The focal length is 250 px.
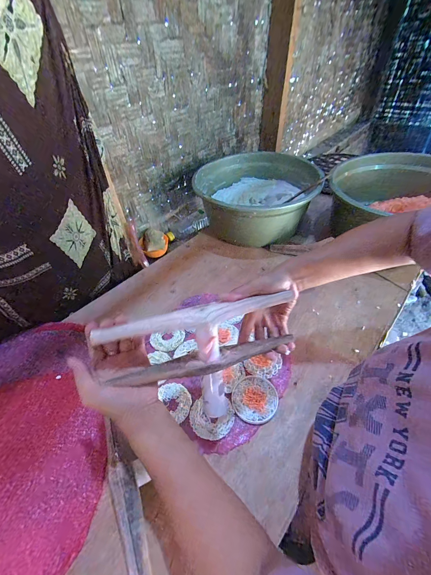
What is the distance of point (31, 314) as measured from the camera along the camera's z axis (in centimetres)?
61.8

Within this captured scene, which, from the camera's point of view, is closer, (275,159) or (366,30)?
(275,159)

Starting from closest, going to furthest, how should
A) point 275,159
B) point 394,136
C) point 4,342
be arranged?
point 4,342
point 275,159
point 394,136

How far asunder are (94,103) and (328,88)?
4.316 ft

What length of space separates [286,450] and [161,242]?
73.6 cm

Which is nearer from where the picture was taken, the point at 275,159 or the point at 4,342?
the point at 4,342

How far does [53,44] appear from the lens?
17.31 inches

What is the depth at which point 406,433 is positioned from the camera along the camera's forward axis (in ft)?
0.747

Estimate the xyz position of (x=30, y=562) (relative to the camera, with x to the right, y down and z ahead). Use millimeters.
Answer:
(-255, 378, 338)

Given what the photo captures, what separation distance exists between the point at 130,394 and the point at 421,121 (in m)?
2.630

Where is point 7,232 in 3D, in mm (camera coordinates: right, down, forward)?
(-437, -114, 514)

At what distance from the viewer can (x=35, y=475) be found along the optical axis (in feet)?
1.316

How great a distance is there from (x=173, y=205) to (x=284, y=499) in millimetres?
939

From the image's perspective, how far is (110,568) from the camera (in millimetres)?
334

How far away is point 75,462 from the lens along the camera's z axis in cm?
41.3

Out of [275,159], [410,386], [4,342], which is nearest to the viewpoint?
[410,386]

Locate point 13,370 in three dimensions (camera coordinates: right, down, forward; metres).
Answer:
(-0.447, 0.183, 0.544)

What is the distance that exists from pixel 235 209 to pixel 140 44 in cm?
48.4

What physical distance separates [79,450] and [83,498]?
68 mm

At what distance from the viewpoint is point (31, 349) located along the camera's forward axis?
1.890ft

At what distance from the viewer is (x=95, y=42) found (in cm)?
56.7

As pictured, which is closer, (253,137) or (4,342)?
(4,342)

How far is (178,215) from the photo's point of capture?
1.017 m
